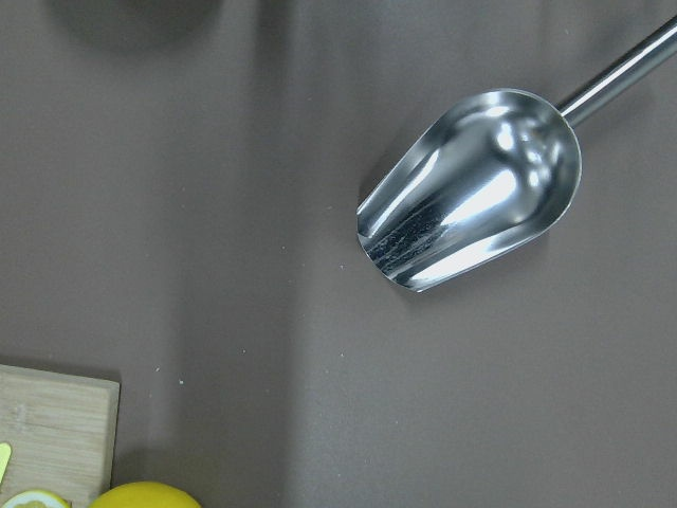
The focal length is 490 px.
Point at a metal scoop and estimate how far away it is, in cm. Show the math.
Location: (476, 191)
Endpoints: (498, 90), (561, 216)
Apparent span = sqrt((561 - 498)^2 + (216 - 90)^2) = 141 px
Actual span ≈ 8.7 cm
Distance from the camera = focal length * actual span / apparent span = 490 * 8.7 / 141 = 30.2 cm
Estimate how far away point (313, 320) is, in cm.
35.1
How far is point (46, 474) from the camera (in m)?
0.345
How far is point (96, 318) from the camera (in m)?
0.357
